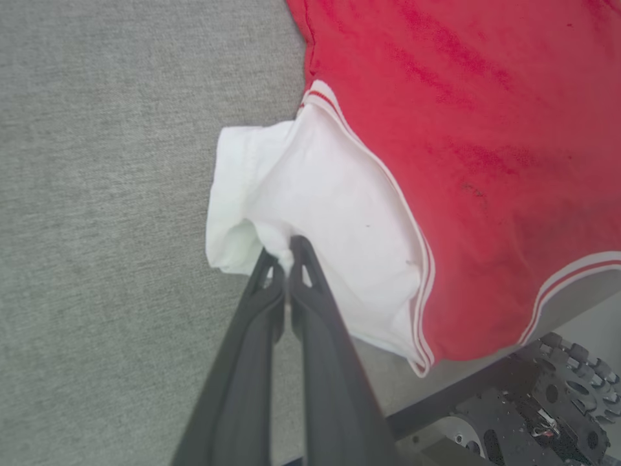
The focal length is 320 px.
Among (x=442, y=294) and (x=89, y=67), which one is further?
(x=442, y=294)

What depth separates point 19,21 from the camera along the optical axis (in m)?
0.133

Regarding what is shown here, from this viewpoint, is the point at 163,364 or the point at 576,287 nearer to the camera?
the point at 163,364

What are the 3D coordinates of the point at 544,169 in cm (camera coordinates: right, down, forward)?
(16.5, -4.4, 22.3)

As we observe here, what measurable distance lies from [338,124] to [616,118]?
251 mm

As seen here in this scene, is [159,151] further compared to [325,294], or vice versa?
[159,151]

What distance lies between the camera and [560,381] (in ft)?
1.614

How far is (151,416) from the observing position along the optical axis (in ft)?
0.452

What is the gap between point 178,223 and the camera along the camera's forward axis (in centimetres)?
14.4

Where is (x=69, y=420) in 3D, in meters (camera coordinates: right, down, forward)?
(-0.099, 0.078, 0.126)

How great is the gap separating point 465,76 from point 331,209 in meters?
0.139

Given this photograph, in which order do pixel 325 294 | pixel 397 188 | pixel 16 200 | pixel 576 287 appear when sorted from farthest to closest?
pixel 576 287, pixel 397 188, pixel 16 200, pixel 325 294

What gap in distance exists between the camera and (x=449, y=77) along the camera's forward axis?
205mm

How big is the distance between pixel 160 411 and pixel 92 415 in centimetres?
2.7

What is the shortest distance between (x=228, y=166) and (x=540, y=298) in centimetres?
21.5

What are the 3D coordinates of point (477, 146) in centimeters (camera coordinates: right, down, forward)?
(10.7, -5.6, 20.4)

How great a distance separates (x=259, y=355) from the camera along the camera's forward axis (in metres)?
0.063

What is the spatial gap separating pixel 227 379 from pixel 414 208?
15.6 cm

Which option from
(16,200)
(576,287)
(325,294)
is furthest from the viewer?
(576,287)

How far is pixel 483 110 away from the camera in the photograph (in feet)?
0.692

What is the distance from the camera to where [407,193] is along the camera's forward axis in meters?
0.187

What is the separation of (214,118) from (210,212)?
0.047 meters

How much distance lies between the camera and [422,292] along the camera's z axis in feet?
0.570
